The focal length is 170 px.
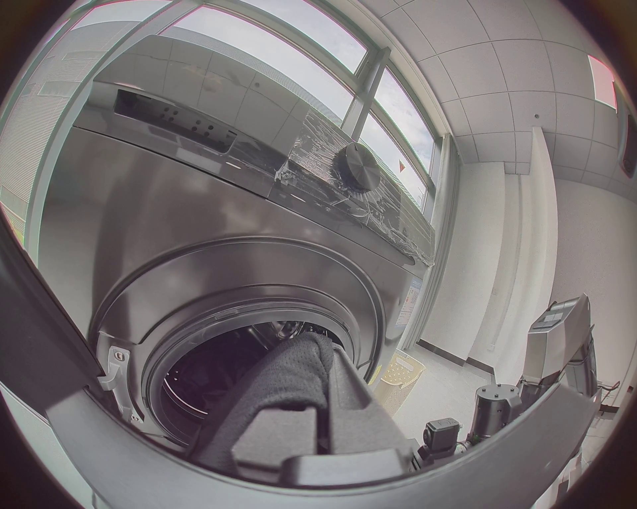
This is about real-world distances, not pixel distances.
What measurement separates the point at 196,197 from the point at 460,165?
122.32 inches

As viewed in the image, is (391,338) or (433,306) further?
(433,306)

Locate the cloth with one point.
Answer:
[278, 384]

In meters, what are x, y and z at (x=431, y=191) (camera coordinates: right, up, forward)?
(1.424, 0.788, 1.850)

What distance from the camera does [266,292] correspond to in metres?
0.170

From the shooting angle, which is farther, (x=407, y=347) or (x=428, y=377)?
(x=407, y=347)

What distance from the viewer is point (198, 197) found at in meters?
0.115

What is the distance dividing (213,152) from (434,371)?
2114 mm

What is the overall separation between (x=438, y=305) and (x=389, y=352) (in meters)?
2.159

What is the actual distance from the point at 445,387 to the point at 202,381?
1729 millimetres

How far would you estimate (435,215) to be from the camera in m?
1.691

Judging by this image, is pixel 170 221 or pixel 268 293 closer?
pixel 170 221

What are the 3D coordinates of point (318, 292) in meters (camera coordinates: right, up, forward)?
(0.000, -0.048, 0.206)

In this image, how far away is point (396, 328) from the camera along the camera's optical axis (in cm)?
32.4

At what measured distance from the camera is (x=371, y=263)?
0.235 metres

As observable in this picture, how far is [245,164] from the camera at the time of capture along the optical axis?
126 mm

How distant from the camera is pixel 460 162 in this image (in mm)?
1968

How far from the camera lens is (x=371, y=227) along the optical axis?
215 millimetres
